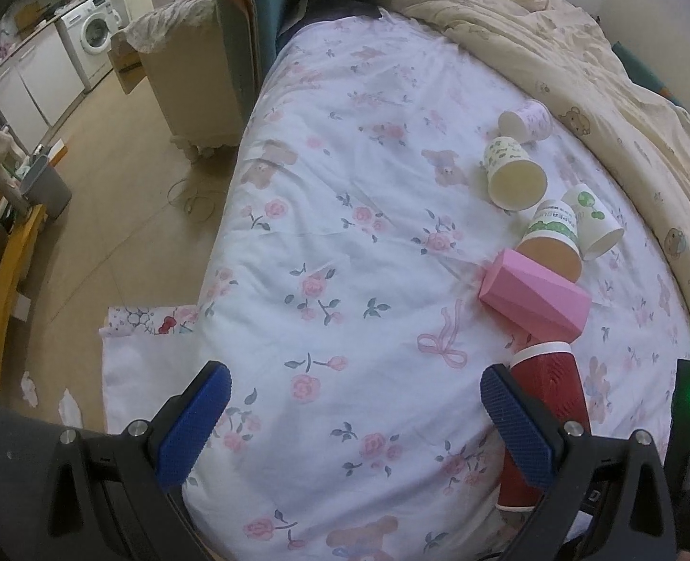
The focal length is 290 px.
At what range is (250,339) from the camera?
206mm

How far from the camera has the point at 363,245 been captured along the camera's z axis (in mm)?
259

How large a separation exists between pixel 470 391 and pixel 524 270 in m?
0.109

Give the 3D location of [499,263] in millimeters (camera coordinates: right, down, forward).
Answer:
(130, -14, 224)

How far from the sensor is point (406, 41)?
0.450 m

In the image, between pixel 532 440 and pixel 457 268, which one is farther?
pixel 457 268

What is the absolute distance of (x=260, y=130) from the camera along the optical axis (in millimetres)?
300

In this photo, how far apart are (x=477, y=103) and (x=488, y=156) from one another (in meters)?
0.180

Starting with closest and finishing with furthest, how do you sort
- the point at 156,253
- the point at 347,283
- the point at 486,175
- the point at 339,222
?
the point at 347,283
the point at 339,222
the point at 486,175
the point at 156,253

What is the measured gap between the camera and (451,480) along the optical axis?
0.591 feet

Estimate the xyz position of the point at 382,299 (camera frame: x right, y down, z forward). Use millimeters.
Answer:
(31, 16, 240)

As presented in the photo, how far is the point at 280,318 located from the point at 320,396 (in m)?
0.066

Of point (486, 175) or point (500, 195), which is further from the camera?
point (486, 175)

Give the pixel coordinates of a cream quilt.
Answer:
(592, 69)

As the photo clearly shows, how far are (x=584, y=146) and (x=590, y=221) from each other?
0.261m

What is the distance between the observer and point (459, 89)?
0.388 meters

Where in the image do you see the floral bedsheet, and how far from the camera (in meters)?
(353, 261), 0.251 meters

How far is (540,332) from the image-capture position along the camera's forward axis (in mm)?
214

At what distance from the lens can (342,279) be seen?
9.59 inches

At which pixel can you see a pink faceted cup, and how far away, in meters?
(534, 299), 0.205 meters
